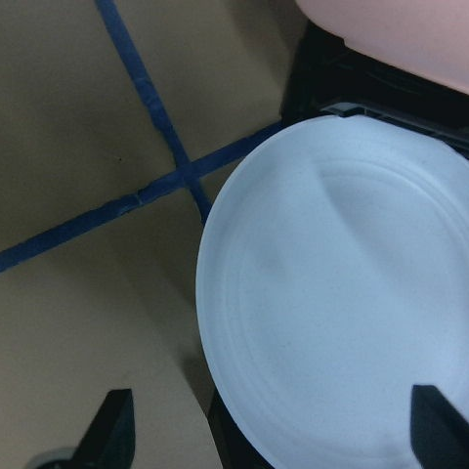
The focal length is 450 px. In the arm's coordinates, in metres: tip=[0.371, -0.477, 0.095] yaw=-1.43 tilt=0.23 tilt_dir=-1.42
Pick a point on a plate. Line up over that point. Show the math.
Plate: at (365, 266)
Going straight down, the gripper lands at: (225, 334)
Gap right in the image ≈ 0.085 m
Gap up in the image ≈ 0.029 m
Image right, in the arm's axes = (cos(yaw), sin(yaw)) = (cos(-1.43), sin(-1.43)) = (0.140, -0.990)
Image up, in the arm's axes = (-sin(yaw), cos(yaw)) = (0.990, 0.140)
Move = gap right · image right + gap up · image up = 0.085 · (0.140, -0.990) + 0.029 · (0.990, 0.140) = (0.041, -0.080) m
Target = tip + move = (0.371, -0.477) + (0.041, -0.080) = (0.412, -0.557) m
Distance to move = √(0.041² + (-0.080)²) = 0.090 m
Lined up before the move (within 0.02 m)? 0.090 ≥ 0.02, so no
